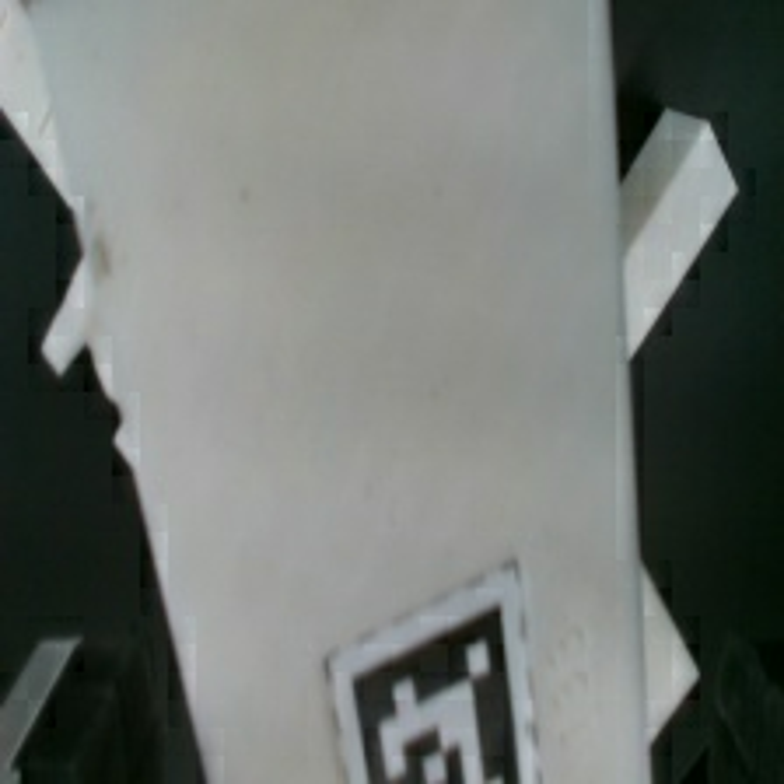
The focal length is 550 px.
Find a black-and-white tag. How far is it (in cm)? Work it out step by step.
Pixel: (439, 694)
Endpoints: (335, 690), (527, 673)
Apparent size = √((527 - 335)² + (690 - 673)²) = 193 px
True size ≈ 2.5 cm
Depth = focal length × true size / apparent size = 550 × 2.5 / 193 = 7.1 cm
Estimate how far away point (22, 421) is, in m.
0.234
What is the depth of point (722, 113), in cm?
23.3
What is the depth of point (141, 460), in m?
0.062
